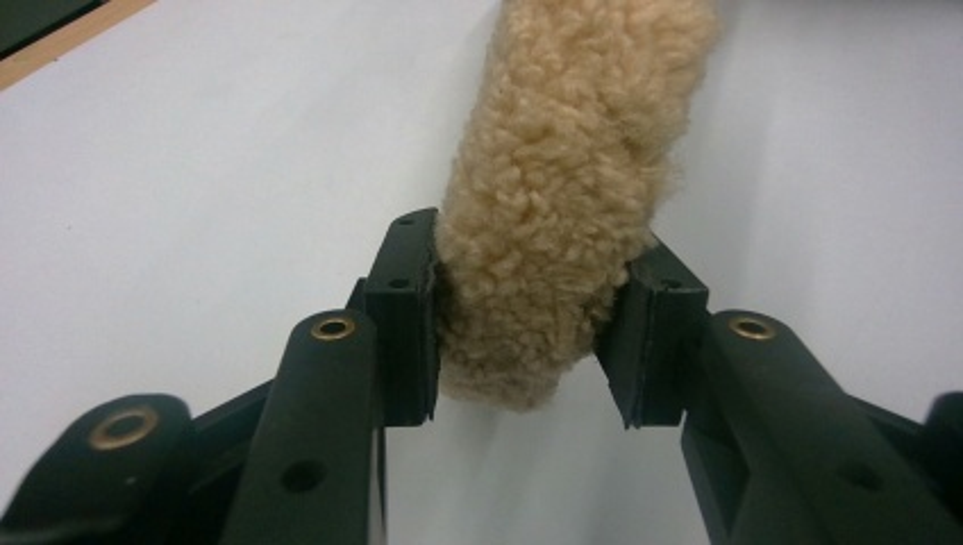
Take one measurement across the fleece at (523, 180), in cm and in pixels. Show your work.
Actual span ≈ 3.8 cm
Edge pixels: (454, 159), (650, 219)
Span in the image = √((650 − 454)² + (219 − 159)²) = 205 px
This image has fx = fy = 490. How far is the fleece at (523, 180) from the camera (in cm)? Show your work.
Distance from the camera = focal length × actual span ÷ span in the image = 490 × 3.8 ÷ 205 = 9.1 cm
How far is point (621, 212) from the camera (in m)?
0.09
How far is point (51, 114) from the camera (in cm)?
28.9
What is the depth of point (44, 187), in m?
0.24
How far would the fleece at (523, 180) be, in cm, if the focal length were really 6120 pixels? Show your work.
Distance from the camera = focal length × actual span ÷ span in the image = 6120 × 3.8 ÷ 205 = 113.4 cm
